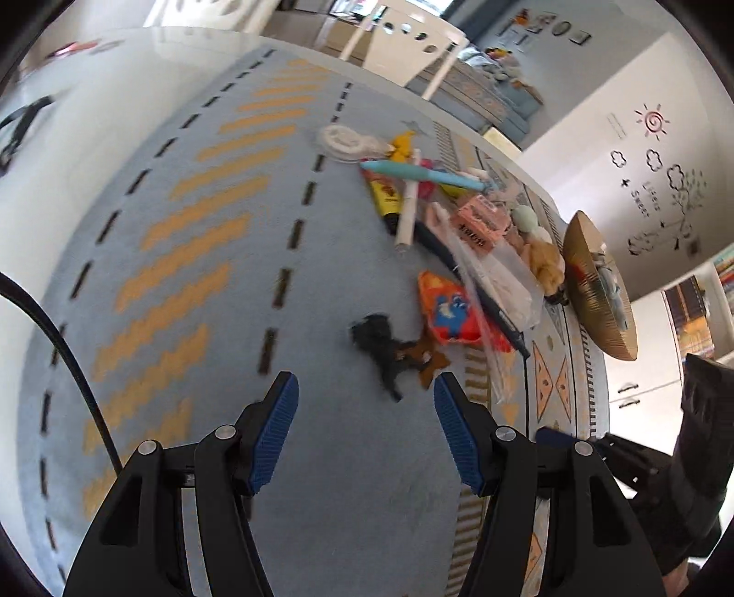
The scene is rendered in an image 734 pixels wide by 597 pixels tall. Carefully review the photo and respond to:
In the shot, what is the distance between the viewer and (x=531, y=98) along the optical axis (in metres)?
1.404

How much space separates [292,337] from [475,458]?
0.361ft

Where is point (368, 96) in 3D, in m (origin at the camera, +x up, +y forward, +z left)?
(0.273, 0.296, -0.005)

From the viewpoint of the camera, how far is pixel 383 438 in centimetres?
15.1

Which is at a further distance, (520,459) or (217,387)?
(217,387)

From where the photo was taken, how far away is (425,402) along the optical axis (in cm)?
17.2

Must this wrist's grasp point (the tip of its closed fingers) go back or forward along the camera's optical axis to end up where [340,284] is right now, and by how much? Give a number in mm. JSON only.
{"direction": "forward", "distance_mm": 44}

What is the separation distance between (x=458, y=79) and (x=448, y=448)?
1.981 metres

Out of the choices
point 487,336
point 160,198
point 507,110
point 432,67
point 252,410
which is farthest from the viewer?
point 507,110

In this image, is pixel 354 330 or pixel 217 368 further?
pixel 354 330

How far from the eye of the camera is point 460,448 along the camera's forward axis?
0.084 m

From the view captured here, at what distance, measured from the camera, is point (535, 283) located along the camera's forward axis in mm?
238

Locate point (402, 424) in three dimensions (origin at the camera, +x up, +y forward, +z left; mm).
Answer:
(-72, 160, -23)

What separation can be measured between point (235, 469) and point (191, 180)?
176mm

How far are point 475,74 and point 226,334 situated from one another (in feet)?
9.205

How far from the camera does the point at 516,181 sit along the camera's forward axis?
41.4cm

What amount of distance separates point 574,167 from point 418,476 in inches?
91.07

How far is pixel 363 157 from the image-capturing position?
0.731 feet

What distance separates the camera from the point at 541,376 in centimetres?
24.4

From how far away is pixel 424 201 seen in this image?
0.781ft

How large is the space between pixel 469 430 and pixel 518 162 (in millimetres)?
2155

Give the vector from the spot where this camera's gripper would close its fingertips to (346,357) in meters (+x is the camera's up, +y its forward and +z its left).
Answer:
(0.005, 0.028, 0.010)

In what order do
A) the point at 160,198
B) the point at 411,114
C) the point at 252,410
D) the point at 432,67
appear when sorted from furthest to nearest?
the point at 432,67 > the point at 411,114 > the point at 160,198 > the point at 252,410

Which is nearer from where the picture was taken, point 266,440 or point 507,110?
point 266,440

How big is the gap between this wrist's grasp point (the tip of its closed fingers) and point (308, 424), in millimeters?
40

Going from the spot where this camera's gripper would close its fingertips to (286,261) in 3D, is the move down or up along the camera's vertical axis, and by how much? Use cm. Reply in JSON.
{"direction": "up", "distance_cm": 6.1}

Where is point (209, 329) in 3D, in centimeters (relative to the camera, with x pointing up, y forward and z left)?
(-1.2, 12.9, 8.0)
